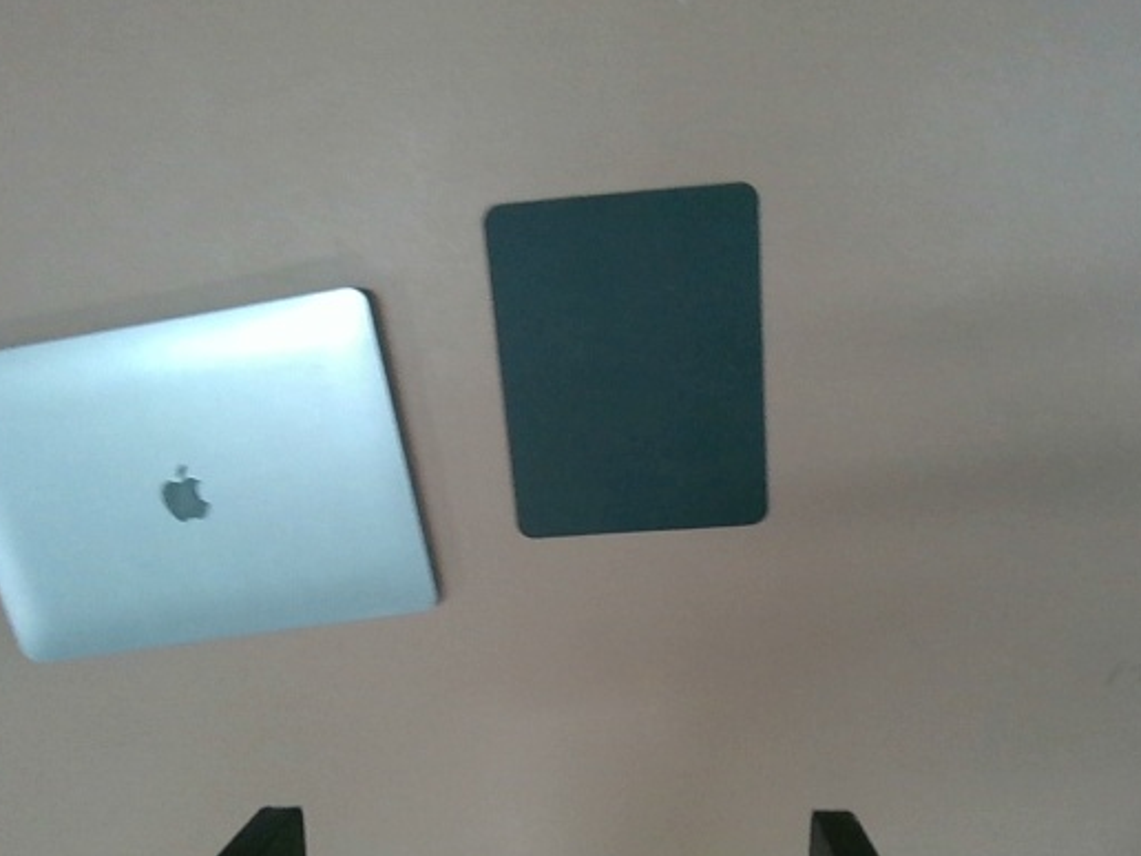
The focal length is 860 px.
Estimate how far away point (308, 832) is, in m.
0.648
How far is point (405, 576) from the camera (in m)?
0.573
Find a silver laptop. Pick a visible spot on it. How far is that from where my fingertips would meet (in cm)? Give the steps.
Where the fingertips would meet: pixel (556, 855), depth ≈ 16.4 cm
Silver laptop: pixel (189, 478), depth ≈ 55.8 cm
Forward = object depth − fingertip depth = 55.8 − 16.4 = 39.4 cm
Right of the fingertips ≈ -26.6 cm
Down from the fingertips ≈ -9.7 cm
Straight-line distance = √(forward² + right² + down²) = √(39.4² + (-26.6)² + (-9.7)²) = 48.5 cm
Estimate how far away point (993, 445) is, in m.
0.539
